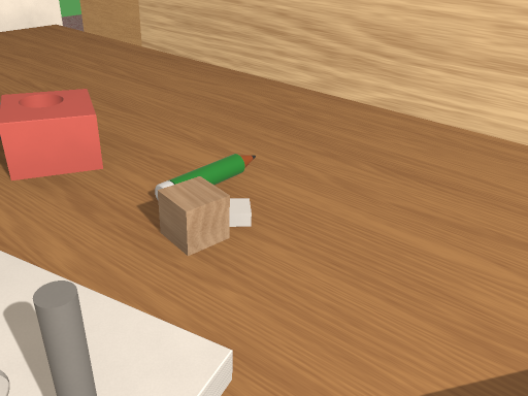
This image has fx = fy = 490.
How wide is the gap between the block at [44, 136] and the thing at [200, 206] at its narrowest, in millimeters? 102 mm.
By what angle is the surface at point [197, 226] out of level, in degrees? 90 deg.
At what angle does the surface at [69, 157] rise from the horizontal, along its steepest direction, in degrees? 90 deg.
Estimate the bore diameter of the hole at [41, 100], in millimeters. 32 mm.
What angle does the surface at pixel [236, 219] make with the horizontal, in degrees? 88 deg.
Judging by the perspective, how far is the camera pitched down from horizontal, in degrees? 30 deg.
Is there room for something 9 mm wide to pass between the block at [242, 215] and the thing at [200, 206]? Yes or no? No.
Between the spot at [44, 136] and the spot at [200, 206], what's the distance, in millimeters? 148 mm.
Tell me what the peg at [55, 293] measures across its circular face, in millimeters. 11 mm.
